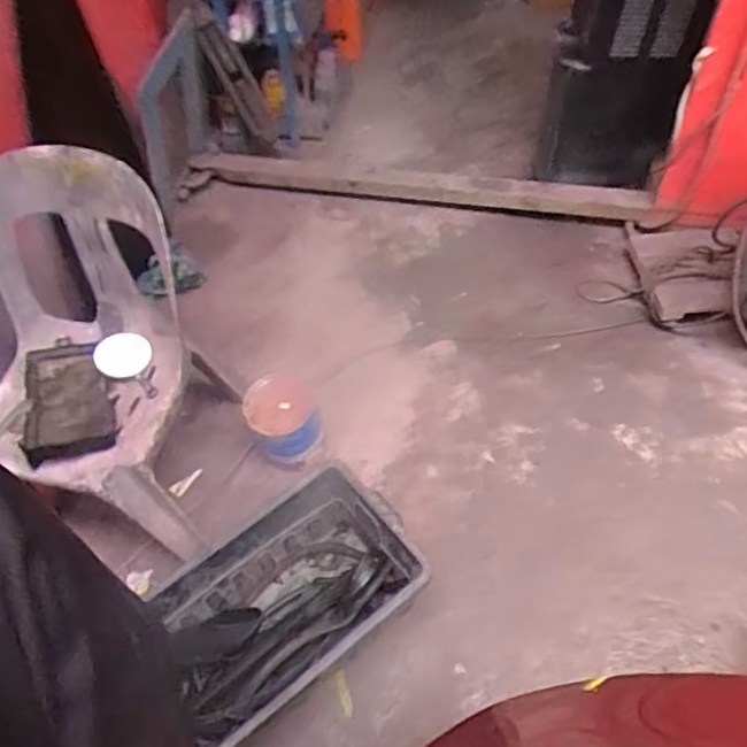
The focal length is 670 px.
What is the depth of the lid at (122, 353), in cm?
134.9
